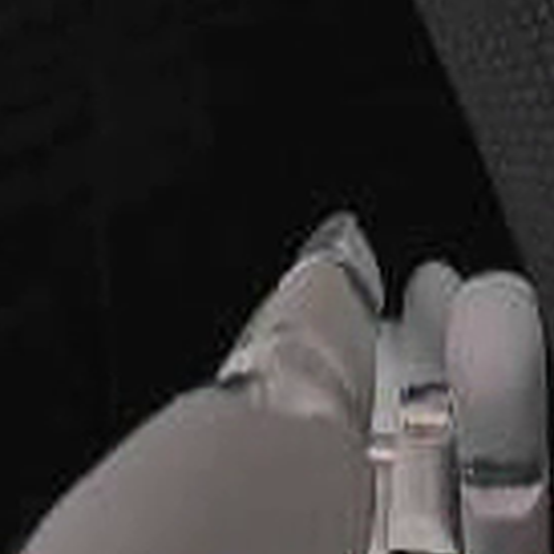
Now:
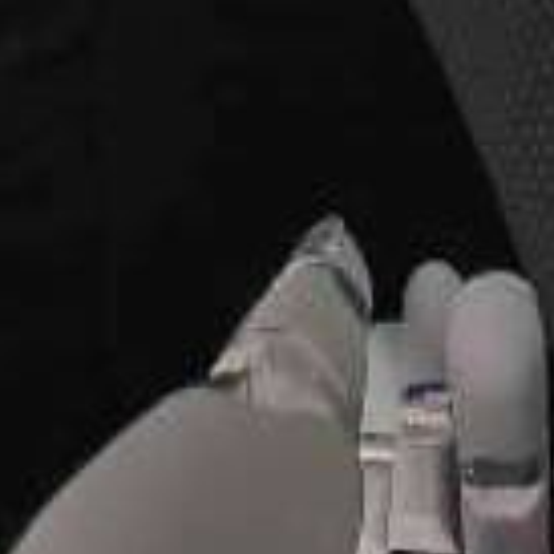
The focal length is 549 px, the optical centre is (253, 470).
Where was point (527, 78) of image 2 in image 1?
[507, 27]
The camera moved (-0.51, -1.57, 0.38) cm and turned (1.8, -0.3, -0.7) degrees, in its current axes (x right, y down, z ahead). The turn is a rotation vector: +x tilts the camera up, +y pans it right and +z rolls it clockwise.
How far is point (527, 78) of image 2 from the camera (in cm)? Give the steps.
In image 1: (507, 27)
Lens distortion: too large to triangulate
Depth ≈ 24.2 cm
